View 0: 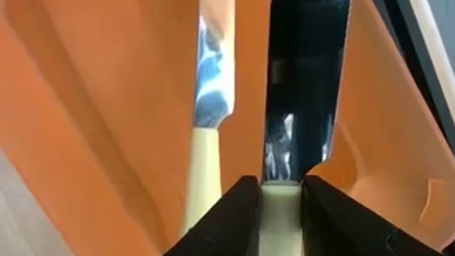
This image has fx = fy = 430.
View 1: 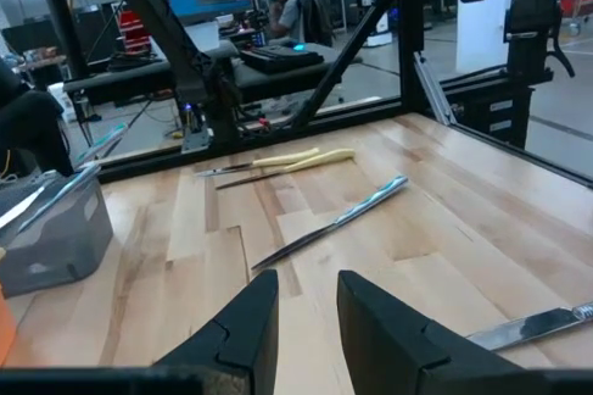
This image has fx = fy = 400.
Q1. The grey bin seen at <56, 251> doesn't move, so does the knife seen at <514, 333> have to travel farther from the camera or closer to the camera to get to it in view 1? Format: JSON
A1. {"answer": "farther"}

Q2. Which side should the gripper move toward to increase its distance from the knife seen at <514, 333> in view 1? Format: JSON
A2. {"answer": "left"}

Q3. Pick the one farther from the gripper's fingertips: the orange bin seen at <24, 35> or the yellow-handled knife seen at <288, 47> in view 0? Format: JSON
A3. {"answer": "orange bin"}

